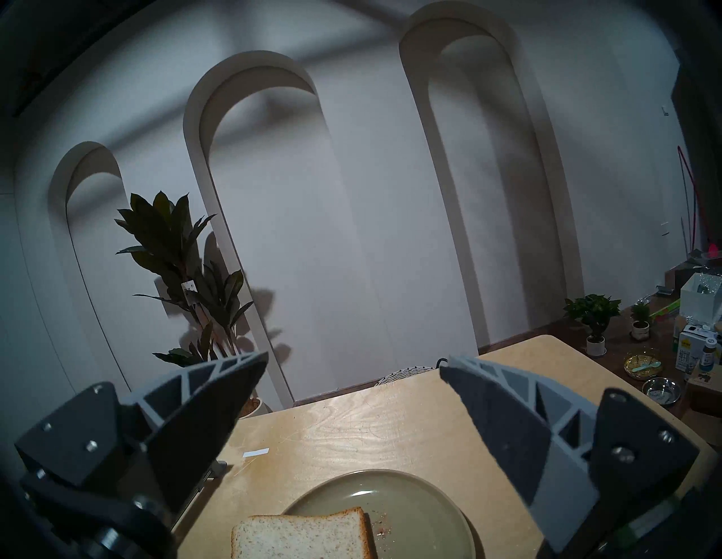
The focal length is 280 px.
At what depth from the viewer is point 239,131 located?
1601mm

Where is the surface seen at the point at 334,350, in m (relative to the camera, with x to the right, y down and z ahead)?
(-0.154, 0.479, 1.856)

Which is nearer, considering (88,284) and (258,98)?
(258,98)

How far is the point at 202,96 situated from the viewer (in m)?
1.477

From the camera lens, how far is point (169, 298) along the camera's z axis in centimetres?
157.8

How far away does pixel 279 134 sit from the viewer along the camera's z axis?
1608 millimetres

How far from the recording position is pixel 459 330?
64.81 inches

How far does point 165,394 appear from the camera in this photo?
7.6cm

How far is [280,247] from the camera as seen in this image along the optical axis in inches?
68.16

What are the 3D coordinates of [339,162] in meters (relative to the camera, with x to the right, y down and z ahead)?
(-0.096, -0.644, 1.469)

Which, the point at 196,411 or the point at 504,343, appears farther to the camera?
the point at 504,343

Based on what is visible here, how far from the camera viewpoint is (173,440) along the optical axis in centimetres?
6.6

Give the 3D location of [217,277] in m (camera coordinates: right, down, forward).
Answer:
(-0.801, -0.013, 1.520)

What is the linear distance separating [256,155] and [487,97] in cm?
150.5

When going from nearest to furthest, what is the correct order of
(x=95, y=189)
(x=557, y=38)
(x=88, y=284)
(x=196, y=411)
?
1. (x=196, y=411)
2. (x=557, y=38)
3. (x=95, y=189)
4. (x=88, y=284)

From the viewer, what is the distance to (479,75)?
1.557m

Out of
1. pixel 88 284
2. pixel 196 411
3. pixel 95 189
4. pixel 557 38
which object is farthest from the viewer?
pixel 88 284

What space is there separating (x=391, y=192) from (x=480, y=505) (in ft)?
4.772

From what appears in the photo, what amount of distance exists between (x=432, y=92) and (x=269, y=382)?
208.1cm

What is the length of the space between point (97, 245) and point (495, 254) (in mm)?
2802

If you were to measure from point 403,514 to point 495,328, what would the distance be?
185.0 centimetres

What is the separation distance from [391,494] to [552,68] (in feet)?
7.233

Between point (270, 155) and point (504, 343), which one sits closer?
point (270, 155)
